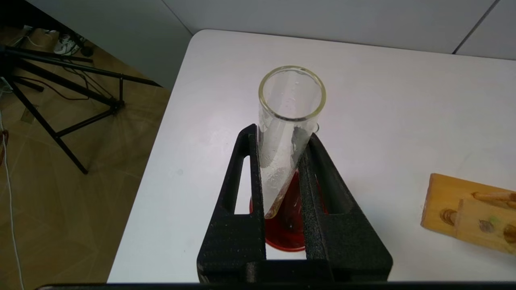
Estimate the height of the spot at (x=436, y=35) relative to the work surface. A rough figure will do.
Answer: 4 cm
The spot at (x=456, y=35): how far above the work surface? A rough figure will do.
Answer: 4 cm
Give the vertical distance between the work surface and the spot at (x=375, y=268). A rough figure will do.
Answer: 28 cm
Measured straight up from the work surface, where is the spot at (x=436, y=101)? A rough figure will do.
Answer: 0 cm
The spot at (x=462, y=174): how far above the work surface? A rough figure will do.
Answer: 0 cm
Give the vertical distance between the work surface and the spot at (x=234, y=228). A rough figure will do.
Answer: 28 cm
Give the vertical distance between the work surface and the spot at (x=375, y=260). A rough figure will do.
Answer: 28 cm
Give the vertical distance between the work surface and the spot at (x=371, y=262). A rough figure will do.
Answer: 28 cm
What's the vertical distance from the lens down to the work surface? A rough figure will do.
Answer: 36 cm
